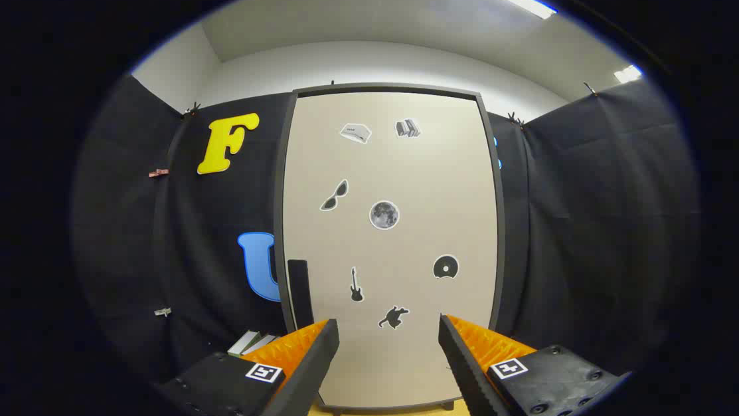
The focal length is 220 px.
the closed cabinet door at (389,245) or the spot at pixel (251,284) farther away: The spot at pixel (251,284).
